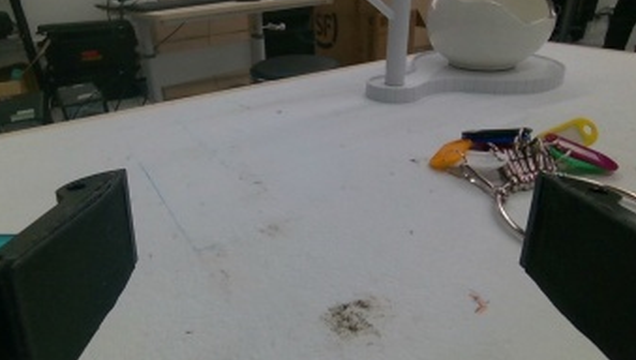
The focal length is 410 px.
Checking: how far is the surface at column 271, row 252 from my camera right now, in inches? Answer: Depth: 8.3 in.
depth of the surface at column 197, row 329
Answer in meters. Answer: Maybe 0.167 m.
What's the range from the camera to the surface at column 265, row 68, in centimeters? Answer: It's 137.7 cm away.
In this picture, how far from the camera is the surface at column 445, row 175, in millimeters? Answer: I'd say 284 mm.
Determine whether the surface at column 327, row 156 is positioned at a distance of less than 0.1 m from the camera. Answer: nope
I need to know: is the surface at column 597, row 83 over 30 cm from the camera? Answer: yep
